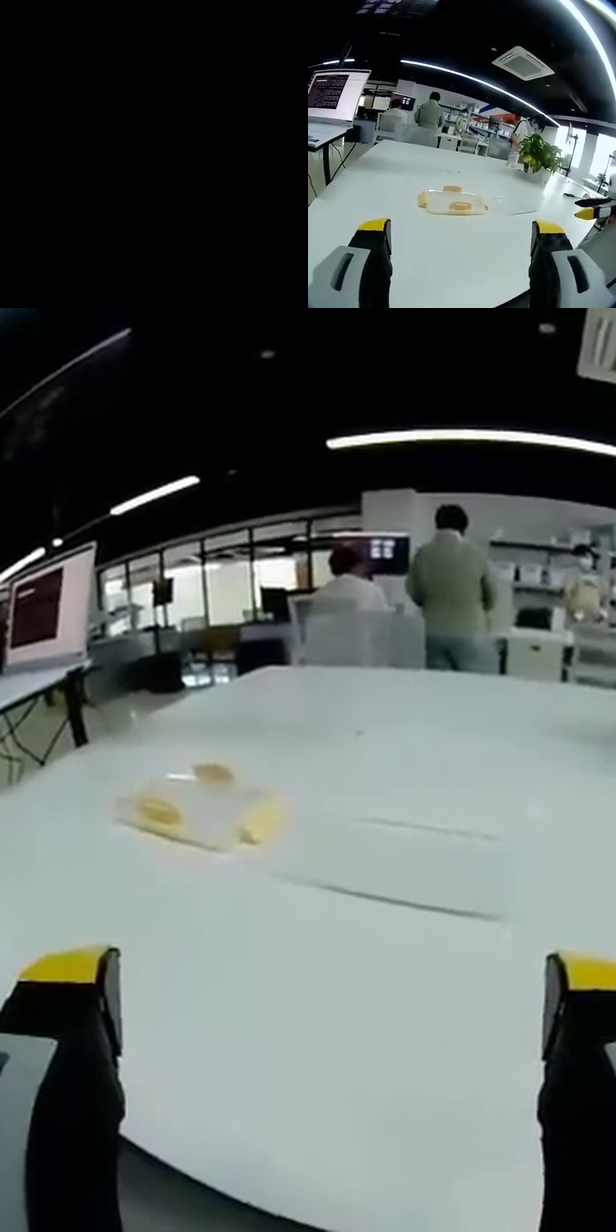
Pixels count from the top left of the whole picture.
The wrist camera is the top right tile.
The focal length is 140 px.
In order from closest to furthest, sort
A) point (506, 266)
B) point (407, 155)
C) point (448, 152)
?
point (506, 266) < point (407, 155) < point (448, 152)

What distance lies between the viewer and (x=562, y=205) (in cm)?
50.1

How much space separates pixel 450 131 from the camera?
5908 mm

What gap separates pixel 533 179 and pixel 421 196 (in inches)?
31.54

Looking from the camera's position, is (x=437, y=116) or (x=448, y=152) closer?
(x=448, y=152)

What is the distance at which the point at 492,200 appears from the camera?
455mm

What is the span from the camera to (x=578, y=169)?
130.93 inches

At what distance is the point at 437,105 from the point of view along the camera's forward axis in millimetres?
2589

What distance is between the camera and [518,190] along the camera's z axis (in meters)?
0.612

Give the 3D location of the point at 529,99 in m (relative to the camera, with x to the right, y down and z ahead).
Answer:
(2.453, -2.017, 4.214)

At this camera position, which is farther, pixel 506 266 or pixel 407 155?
pixel 407 155

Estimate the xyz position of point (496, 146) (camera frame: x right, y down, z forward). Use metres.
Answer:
(0.910, -0.195, 3.459)

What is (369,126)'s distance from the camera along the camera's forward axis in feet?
13.172

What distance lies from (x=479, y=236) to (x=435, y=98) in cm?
276.8

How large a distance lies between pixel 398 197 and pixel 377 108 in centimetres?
576.7

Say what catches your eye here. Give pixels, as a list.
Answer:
- clear container [451, 202]
- laptop [323, 105]

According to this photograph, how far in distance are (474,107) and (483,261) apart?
20.447ft

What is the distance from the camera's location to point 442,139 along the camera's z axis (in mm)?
3233
